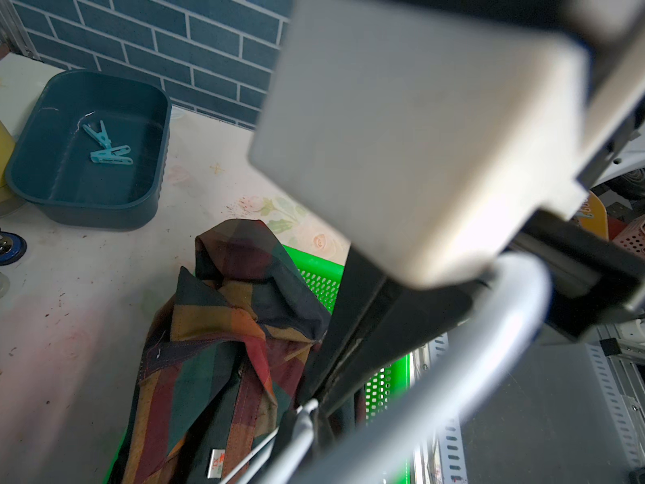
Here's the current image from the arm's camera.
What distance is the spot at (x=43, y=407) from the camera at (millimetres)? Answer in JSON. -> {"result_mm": 257}
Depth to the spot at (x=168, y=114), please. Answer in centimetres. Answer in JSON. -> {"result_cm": 43.3}
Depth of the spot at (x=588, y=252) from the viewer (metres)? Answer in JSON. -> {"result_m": 0.080}
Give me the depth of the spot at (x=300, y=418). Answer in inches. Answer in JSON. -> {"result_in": 3.3}
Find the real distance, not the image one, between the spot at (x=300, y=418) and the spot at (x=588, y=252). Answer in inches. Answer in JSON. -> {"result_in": 3.7}
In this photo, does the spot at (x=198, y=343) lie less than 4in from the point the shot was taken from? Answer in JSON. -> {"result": false}
